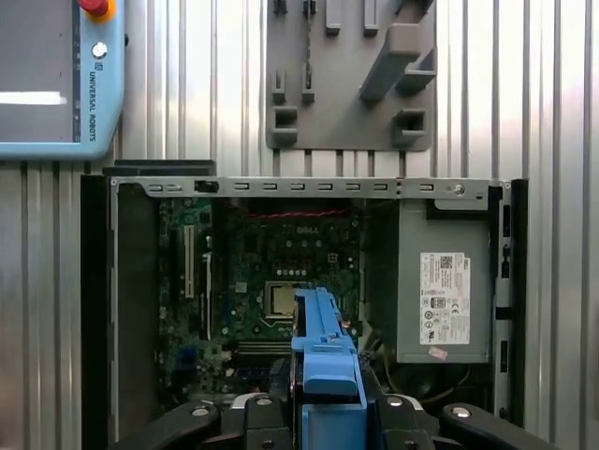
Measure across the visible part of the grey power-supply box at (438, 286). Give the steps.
Actual size ≈ 13.8 cm
Edges: (438, 199), (438, 362)
Size in the image = 362 - 199 = 163 px
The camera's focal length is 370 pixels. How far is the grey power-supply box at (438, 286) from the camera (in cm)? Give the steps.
Distance from the camera = focal length × actual size / size in the image = 370 × 13.8 / 163 = 31.3 cm
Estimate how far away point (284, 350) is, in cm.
44.8
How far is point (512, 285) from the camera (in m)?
0.30
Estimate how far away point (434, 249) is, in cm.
31.1
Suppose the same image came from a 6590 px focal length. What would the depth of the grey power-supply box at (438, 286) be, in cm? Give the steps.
Distance from the camera = focal length × actual size / size in the image = 6590 × 13.8 / 163 = 557.9 cm
